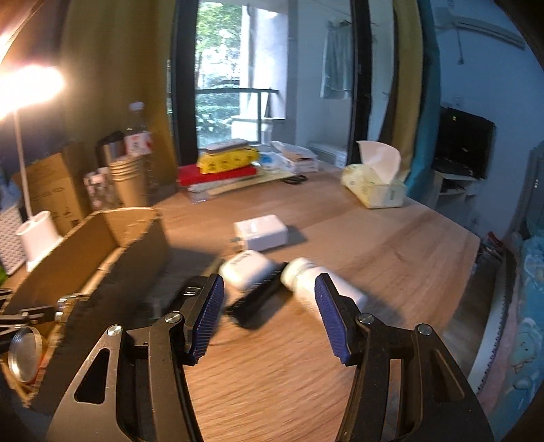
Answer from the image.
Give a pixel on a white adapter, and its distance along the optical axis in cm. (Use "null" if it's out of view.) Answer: x=262, y=231, 26.3 centimetres
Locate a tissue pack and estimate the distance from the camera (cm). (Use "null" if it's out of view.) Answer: x=374, y=187, 34.0 centimetres
